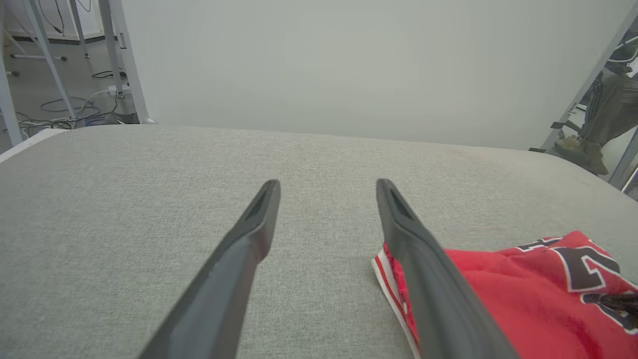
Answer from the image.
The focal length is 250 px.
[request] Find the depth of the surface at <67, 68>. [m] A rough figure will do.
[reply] I'd estimate 1.68 m.
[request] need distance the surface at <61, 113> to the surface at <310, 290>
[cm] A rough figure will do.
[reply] 162 cm or so.
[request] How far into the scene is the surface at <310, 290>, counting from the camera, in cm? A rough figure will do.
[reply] About 20 cm from the camera.
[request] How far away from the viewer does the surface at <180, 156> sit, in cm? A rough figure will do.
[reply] About 33 cm from the camera.
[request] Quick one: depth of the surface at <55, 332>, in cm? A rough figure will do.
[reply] Roughly 15 cm from the viewpoint.
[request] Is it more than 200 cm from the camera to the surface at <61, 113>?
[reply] No.
